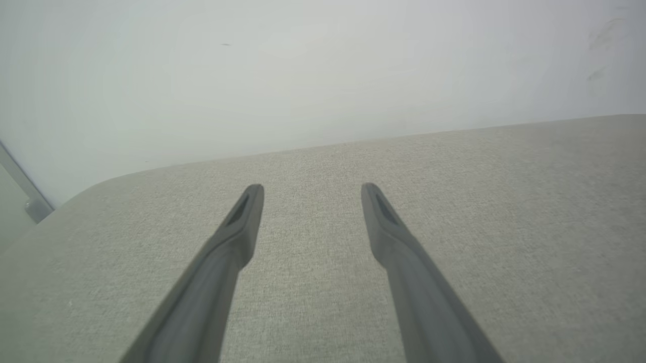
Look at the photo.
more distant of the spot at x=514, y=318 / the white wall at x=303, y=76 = The white wall at x=303, y=76.
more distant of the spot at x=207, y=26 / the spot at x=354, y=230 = The spot at x=207, y=26.
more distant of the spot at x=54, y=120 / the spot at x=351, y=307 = The spot at x=54, y=120.
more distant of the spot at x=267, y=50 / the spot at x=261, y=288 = The spot at x=267, y=50.
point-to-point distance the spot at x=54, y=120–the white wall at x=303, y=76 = 60 cm.
